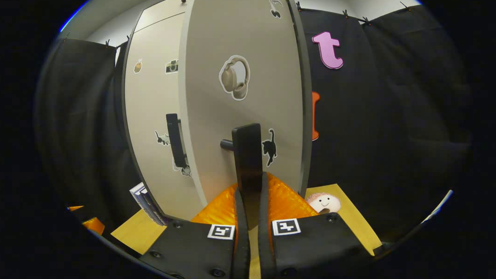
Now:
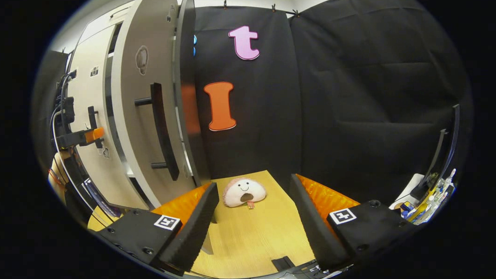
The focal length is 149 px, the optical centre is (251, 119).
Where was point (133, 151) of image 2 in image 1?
moved
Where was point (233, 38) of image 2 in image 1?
[317, 44]
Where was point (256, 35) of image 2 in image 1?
[338, 43]
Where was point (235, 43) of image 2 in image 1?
[320, 50]
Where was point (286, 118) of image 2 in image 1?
[365, 132]
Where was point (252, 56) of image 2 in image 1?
[337, 64]
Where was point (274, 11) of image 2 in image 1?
[346, 17]
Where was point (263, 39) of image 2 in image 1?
[344, 47]
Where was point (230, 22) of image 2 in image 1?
[308, 25]
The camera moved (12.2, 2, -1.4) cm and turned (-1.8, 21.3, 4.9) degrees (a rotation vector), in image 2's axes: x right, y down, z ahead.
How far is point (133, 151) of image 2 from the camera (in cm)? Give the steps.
Same point in image 1: it moved, so can't triangulate
Depth by eye ≈ 8.2 cm
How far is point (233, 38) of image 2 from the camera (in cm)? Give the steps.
Same point in image 1: (317, 44)
Lens distortion: too large to triangulate
Depth by eye ≈ 54.5 cm
